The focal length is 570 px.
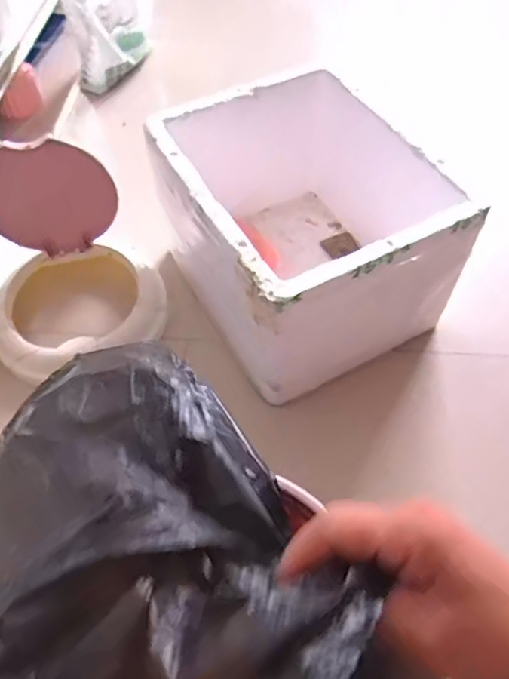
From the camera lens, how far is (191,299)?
0.844 metres

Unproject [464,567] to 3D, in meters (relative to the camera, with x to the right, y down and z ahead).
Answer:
(0.082, 0.090, 0.222)

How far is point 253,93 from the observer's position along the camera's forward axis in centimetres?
74.4

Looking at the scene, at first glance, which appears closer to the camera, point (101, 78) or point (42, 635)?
point (42, 635)

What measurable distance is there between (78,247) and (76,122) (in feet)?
2.004

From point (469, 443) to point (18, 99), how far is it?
3.214ft

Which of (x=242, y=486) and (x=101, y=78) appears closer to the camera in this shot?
(x=242, y=486)

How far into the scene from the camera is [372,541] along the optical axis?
9.21 inches

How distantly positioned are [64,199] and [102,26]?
46.3 cm

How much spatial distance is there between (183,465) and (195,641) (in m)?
0.114

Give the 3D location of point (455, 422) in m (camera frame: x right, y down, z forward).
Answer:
(0.264, 0.109, 0.745)

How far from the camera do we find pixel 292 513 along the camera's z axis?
394mm

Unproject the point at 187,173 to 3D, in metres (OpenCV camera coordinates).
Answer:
(-0.076, -0.188, 0.643)

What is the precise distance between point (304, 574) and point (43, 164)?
2.122 feet

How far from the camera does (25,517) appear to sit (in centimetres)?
32.2

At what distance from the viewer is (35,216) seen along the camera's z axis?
784mm

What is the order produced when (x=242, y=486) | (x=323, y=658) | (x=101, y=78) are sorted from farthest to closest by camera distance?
(x=101, y=78), (x=242, y=486), (x=323, y=658)

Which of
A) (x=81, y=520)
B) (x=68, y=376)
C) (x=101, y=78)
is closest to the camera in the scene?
(x=81, y=520)

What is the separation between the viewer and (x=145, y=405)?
332 millimetres

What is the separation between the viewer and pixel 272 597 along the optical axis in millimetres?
223

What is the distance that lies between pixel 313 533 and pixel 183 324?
0.631m

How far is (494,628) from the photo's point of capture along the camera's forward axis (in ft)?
0.709

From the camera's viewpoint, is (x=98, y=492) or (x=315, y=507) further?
(x=315, y=507)
